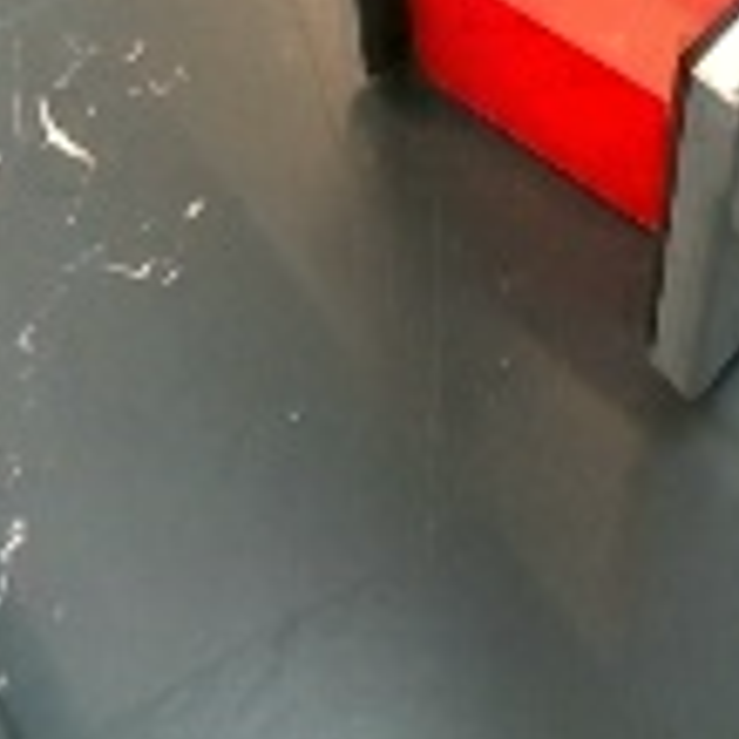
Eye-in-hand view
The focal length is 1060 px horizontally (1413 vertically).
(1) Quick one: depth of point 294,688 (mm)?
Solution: 128 mm
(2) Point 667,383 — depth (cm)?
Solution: 13.7 cm
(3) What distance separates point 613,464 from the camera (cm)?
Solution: 13.4 cm
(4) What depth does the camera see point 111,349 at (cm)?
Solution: 15.2 cm
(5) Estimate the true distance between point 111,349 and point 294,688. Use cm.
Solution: 4.7 cm
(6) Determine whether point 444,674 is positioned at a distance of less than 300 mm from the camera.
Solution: yes
